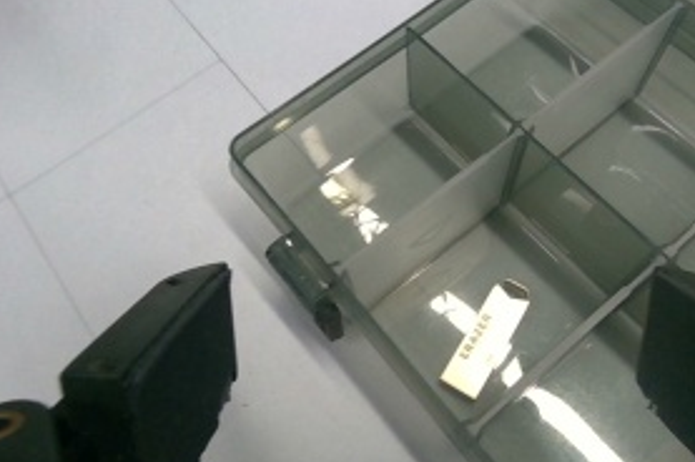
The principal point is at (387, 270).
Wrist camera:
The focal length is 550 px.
Prompt: Suppose the camera sits at the origin with axes x right, y down, z forward. Where, in mm, is the dark latch?
Response: (-19, 3, 139)

Prompt: Tell me the coordinates of the small white eraser in the camera's frame of reference, where the axes are x right, y down, z forward, in mm.
Response: (29, 21, 162)

